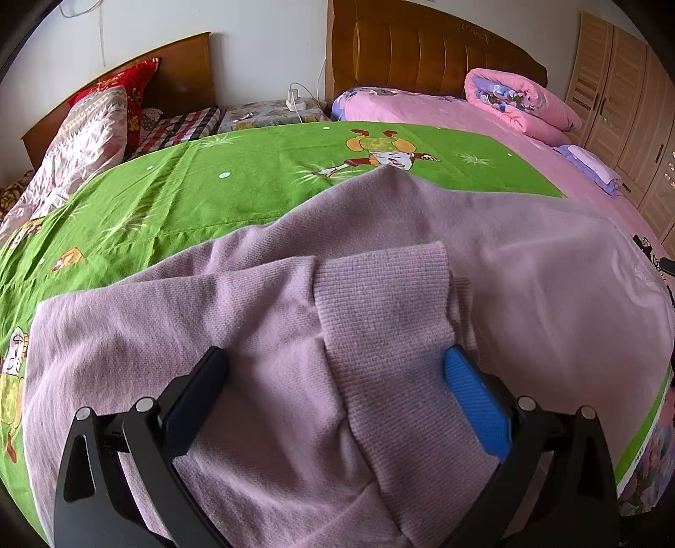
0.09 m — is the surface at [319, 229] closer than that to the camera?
no
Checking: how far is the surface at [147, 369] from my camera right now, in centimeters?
approximately 9.1 cm
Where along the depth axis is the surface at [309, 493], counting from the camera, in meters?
approximately 0.073 m
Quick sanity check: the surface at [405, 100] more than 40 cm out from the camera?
yes
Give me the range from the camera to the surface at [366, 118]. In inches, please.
approximately 33.4 in
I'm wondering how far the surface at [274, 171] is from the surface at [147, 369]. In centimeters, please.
approximately 22.0 cm
